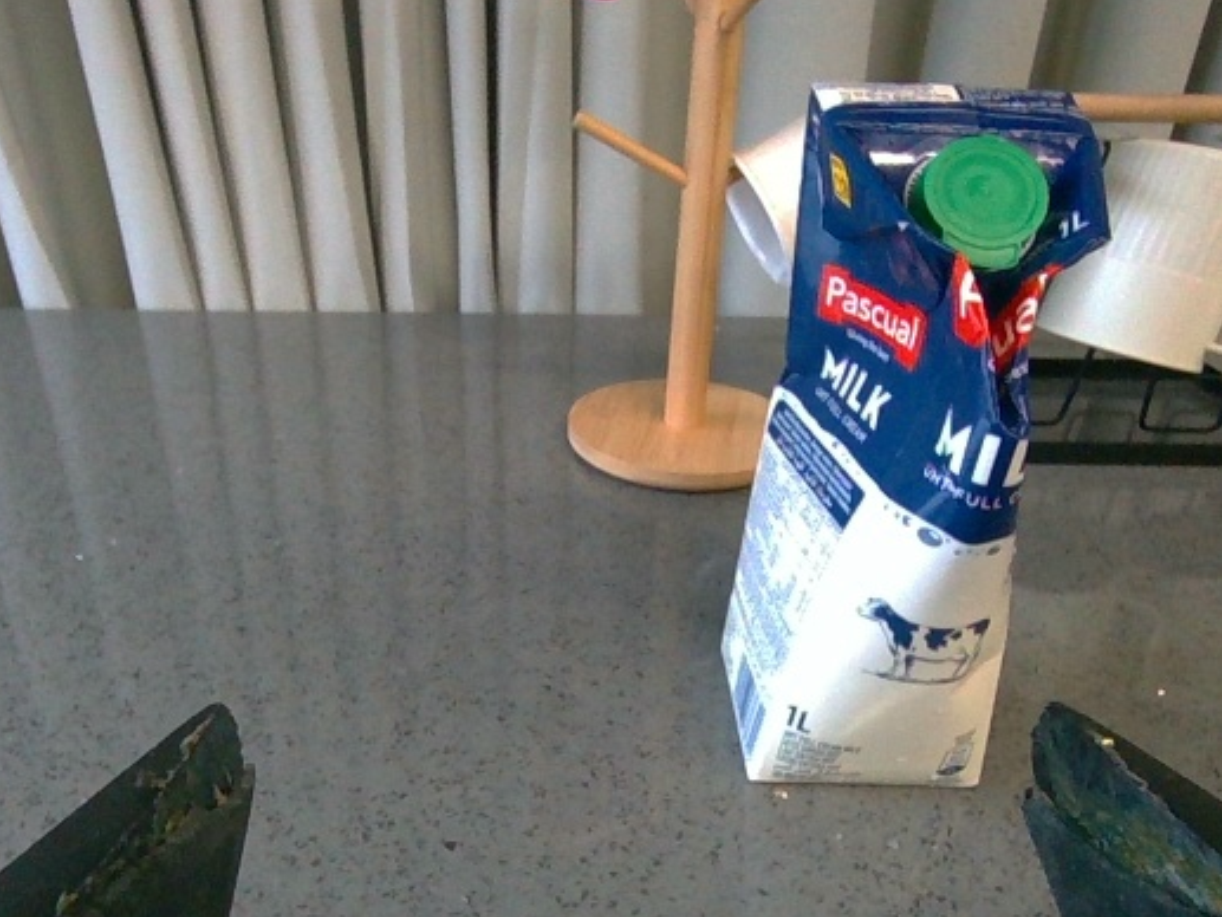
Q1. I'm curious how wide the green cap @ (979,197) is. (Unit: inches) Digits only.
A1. 1.2

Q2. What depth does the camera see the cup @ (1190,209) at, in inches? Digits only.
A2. 17.1

